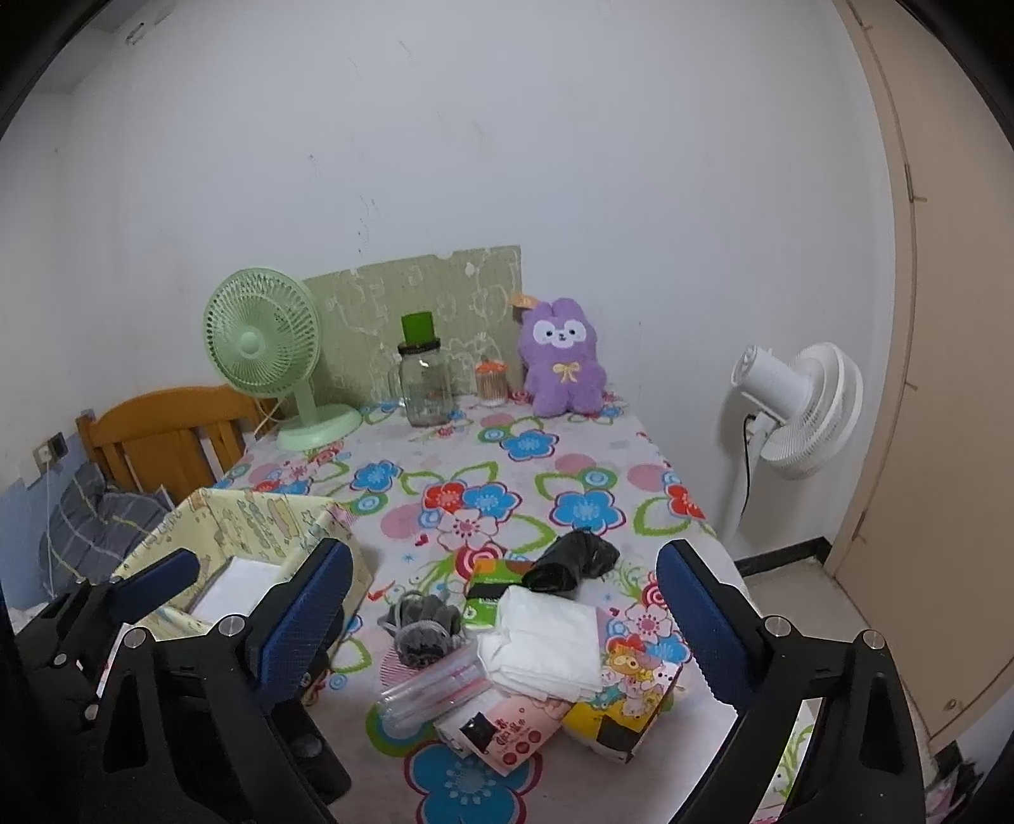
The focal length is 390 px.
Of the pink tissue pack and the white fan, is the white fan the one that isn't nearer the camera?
yes
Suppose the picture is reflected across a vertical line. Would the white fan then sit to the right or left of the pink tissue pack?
left
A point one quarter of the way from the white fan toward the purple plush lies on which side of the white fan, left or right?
left
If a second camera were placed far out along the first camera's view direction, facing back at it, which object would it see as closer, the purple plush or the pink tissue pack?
the purple plush
